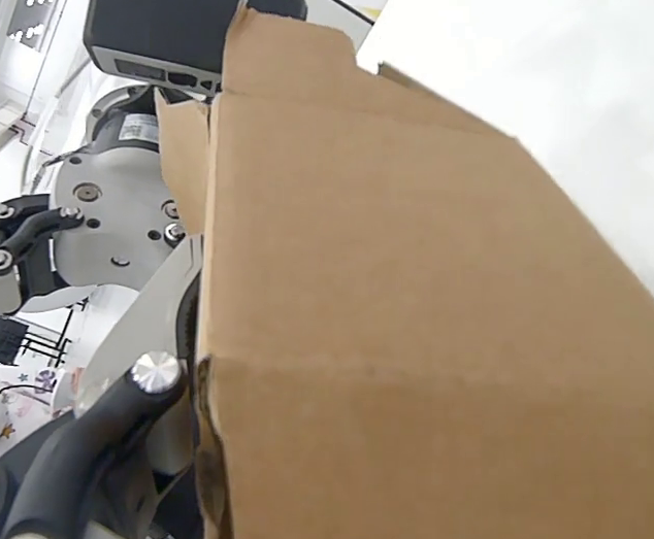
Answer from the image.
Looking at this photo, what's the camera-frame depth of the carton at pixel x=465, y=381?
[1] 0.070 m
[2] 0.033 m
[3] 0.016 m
1
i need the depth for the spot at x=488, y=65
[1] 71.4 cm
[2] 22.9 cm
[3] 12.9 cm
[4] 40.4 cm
4
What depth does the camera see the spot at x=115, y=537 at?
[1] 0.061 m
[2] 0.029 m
1
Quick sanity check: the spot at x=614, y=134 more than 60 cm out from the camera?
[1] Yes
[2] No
2
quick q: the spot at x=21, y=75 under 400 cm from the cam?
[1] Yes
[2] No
2
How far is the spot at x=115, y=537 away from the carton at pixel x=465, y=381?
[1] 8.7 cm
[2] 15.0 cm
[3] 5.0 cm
3
